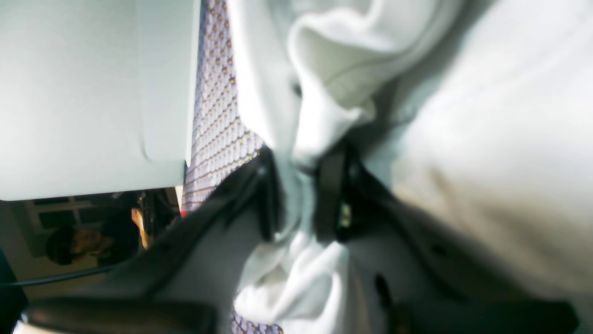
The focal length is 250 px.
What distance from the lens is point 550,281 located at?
0.07 meters

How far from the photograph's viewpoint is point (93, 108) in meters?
0.52

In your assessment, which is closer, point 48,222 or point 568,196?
point 568,196

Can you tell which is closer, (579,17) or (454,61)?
(579,17)

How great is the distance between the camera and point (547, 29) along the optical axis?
6.1 centimetres

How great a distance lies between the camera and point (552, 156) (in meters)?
0.06

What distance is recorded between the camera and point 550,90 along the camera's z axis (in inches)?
2.43

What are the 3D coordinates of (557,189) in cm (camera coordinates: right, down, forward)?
(6.4, 0.5, 6.2)

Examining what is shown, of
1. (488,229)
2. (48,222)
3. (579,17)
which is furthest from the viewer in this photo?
(48,222)

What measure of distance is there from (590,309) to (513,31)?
73 millimetres

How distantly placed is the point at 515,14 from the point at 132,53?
0.60 meters

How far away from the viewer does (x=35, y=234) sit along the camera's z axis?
2.31 m

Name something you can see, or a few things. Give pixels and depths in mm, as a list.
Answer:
- T-shirt (486, 139): 75 mm

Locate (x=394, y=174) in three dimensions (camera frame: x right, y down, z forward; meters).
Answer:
(0.038, 0.002, 0.104)

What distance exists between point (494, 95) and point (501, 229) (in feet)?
0.13

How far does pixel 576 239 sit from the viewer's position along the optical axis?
0.06 meters

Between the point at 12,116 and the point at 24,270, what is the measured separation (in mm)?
2928

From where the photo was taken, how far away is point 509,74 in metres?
0.07
